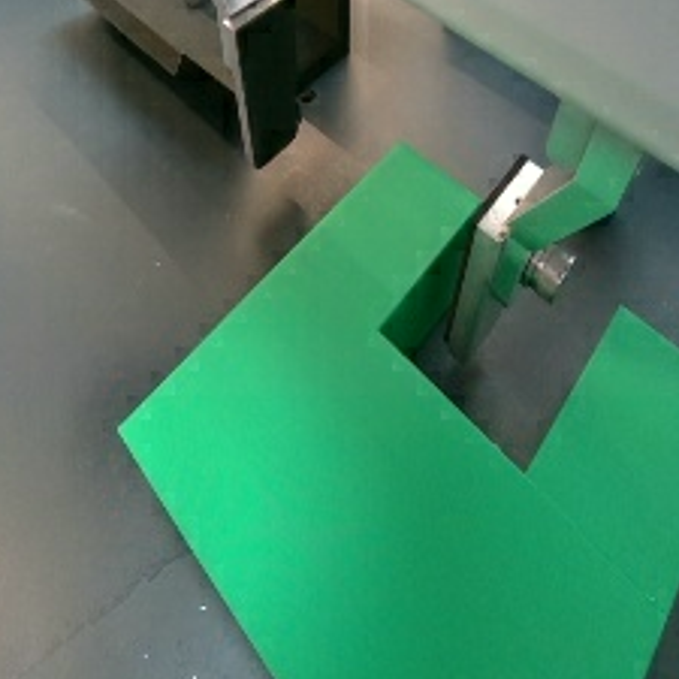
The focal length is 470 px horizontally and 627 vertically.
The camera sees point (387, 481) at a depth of 98 mm.
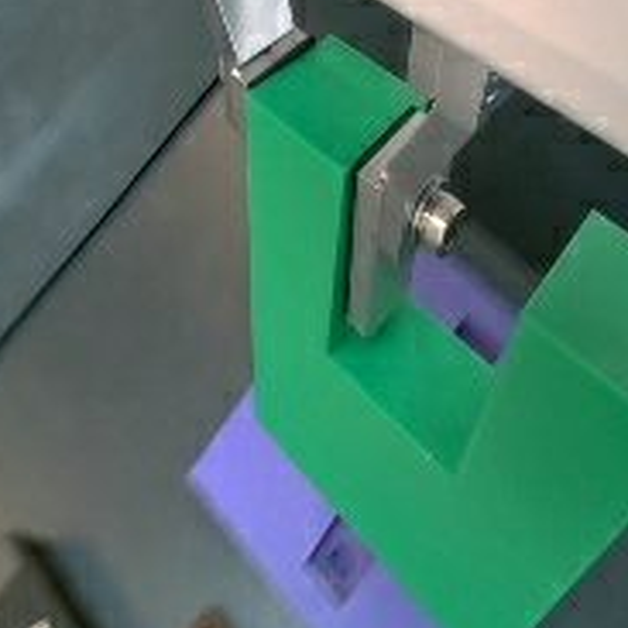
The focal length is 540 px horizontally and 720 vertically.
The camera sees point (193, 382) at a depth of 476 mm.
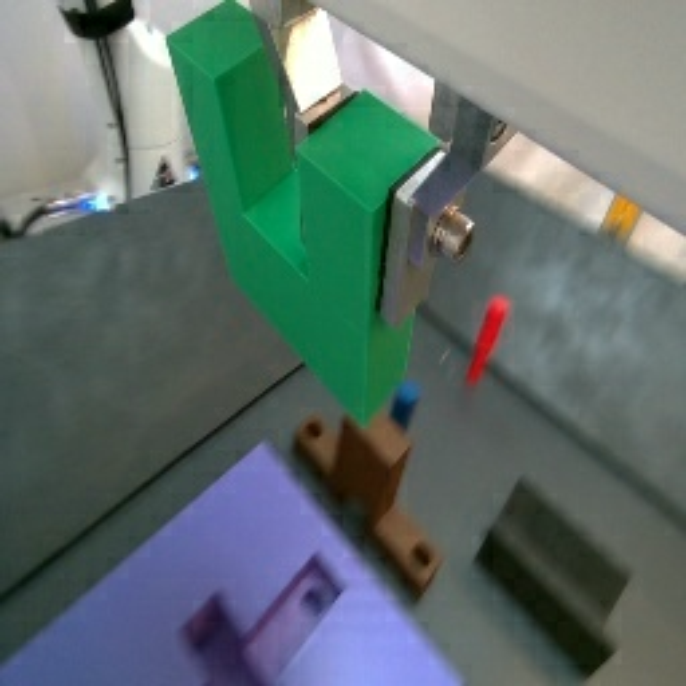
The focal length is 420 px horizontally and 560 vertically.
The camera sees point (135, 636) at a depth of 300 mm.
